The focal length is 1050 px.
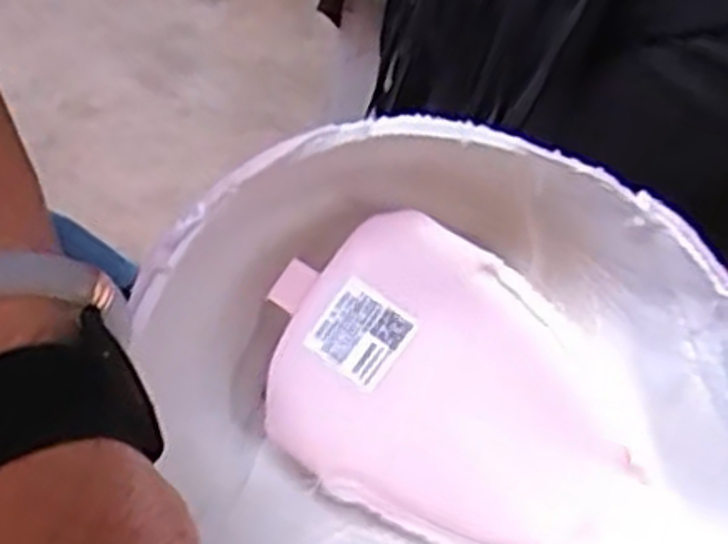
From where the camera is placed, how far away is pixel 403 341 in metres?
0.308

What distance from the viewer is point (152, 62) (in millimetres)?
1069

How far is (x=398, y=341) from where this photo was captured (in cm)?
30.8

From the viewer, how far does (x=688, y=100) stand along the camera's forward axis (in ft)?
1.879

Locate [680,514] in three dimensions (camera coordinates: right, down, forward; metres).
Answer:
(0.083, 0.063, 0.272)

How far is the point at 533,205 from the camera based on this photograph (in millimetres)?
288

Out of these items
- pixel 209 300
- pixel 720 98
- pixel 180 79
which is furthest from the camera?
pixel 180 79

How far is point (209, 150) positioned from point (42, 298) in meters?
0.789

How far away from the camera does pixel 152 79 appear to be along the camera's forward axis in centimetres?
105.5

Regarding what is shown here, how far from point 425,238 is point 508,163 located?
0.040 m

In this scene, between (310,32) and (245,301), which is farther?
(310,32)

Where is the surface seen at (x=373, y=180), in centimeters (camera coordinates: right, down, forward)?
(0.3, -2.7, 31.2)

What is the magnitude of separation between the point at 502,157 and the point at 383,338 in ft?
0.218

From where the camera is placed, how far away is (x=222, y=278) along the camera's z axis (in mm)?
330

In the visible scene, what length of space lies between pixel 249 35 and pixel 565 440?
88.6cm

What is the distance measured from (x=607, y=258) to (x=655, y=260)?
0.019 meters

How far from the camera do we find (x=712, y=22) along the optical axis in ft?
1.880

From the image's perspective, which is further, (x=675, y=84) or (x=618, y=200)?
(x=675, y=84)

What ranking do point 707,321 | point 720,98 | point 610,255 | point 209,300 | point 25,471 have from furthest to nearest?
point 720,98, point 209,300, point 610,255, point 707,321, point 25,471

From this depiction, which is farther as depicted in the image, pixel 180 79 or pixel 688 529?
pixel 180 79

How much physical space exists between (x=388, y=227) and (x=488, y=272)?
33mm

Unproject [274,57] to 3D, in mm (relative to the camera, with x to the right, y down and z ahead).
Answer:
(-91, -217, 1064)

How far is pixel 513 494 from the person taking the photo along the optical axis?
288 mm
